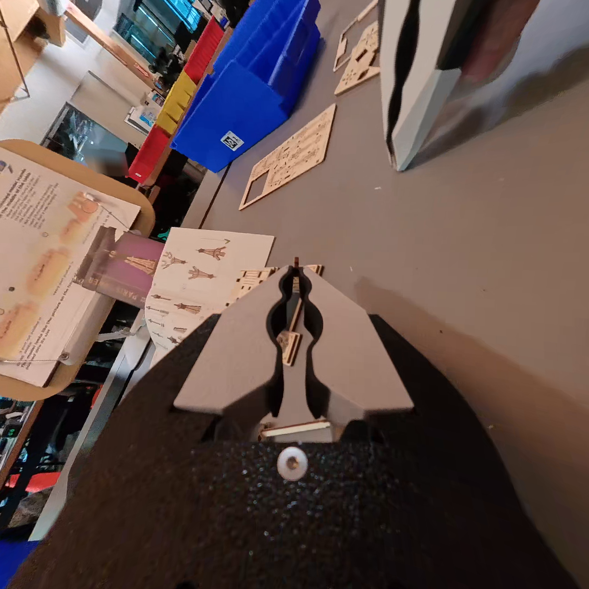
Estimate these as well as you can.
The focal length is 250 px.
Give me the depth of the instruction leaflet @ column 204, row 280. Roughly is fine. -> 29 cm from the camera.
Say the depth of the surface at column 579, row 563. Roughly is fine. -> 7 cm from the camera.
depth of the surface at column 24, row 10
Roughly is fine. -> About 411 cm.
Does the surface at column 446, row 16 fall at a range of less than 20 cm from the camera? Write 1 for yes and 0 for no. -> 1
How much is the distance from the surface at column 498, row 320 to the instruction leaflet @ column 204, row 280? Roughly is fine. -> It's about 27 cm.
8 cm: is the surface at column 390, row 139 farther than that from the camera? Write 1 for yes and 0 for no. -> 1
